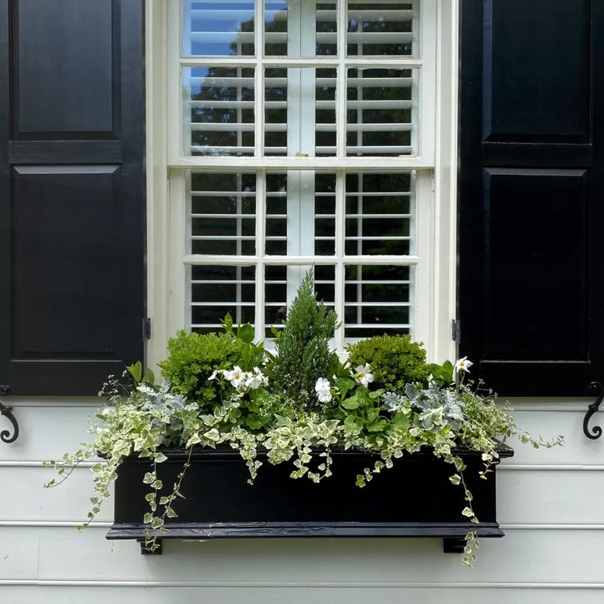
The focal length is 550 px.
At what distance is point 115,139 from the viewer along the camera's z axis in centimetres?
178

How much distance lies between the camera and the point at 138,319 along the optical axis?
5.82 feet

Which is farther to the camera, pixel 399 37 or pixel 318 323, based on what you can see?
pixel 399 37

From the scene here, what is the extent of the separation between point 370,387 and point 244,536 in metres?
0.59

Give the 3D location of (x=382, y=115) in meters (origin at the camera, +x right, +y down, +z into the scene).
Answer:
(0.30, -0.69, 2.04)

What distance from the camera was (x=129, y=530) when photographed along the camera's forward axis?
65.0 inches

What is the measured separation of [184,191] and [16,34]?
72 cm

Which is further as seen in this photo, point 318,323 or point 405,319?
point 405,319

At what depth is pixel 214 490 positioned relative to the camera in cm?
165

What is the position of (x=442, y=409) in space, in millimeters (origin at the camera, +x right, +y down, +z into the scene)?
(410, 315, 1601)

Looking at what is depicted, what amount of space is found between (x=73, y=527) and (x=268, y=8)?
1950 millimetres

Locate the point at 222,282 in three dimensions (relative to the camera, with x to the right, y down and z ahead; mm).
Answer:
(-291, -71, 2016)

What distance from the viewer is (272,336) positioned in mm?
2041

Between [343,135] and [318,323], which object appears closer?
[318,323]

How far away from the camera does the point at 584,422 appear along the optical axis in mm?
1825

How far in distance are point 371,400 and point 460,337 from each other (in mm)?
384

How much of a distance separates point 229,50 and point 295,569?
1837 mm

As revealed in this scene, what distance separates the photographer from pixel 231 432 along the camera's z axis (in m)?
1.60

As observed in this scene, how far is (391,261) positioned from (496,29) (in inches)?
32.6

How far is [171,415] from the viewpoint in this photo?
5.28 ft

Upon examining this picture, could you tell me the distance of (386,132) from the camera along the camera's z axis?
204cm
